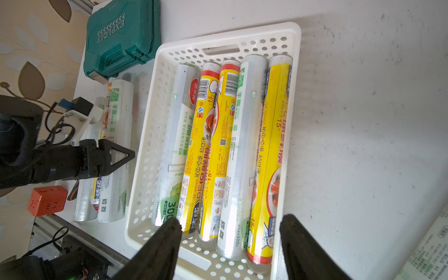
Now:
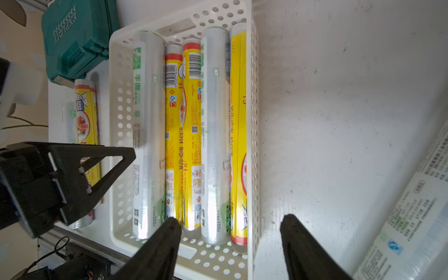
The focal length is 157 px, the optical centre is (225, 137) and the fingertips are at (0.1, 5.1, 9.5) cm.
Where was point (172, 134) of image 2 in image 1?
[194, 143]
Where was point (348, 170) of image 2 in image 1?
[370, 204]
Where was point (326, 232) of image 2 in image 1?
[343, 263]
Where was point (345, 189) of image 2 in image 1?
[365, 222]
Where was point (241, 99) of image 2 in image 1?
[275, 122]
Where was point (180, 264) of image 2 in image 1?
[195, 273]
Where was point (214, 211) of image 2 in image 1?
[234, 225]
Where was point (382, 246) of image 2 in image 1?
out of view
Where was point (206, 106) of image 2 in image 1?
[240, 123]
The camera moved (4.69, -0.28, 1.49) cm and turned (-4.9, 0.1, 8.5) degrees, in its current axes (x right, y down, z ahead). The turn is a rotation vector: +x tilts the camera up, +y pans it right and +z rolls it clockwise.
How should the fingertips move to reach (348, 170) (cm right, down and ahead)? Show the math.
Match in image 1: (370, 204)
Lens distortion: small
Without the rotation = (370, 204) rotated by (4.9, -0.1, -8.5) degrees = (373, 167)
Disparity in x = 373 - 348 = 25 px
Pixels from centre = 373 - 225 = 148 px
Depth = (focal length * move right - pixels from centre * move ahead) / disparity = (157 * 4.69 - 148 * 1.49) / 25 = (736.33 - 220.52) / 25 = 515.81 / 25 = 20.6 cm
Right of the camera ~ 16.2 cm
Down from the camera ~ 4.0 cm
Offset = (right, down, depth) - fingertips = (16.2, 4.0, 20.6) - (0.1, 5.1, 9.5) = (16.1, -1.1, 11.1) cm
Between the fingers? no
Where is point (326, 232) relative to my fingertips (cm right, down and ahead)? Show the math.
Match in image 1: (343, 263)
Lens distortion: small
Without the rotation = (343, 263) rotated by (4.9, -0.1, -8.5) degrees = (351, 225)
Disparity in x = 351 - 326 = 25 px
Pixels from centre = 351 - 225 = 126 px
Depth = (focal length * move right - pixels from centre * move ahead) / disparity = (157 * 4.69 - 126 * 1.49) / 25 = (736.33 - 187.74) / 25 = 548.59 / 25 = 21.9 cm
Right of the camera ~ 14.1 cm
Down from the camera ~ 12.3 cm
Offset = (right, down, depth) - fingertips = (14.1, 12.3, 21.9) - (0.1, 5.1, 9.5) = (14.0, 7.2, 12.4) cm
Between the fingers? no
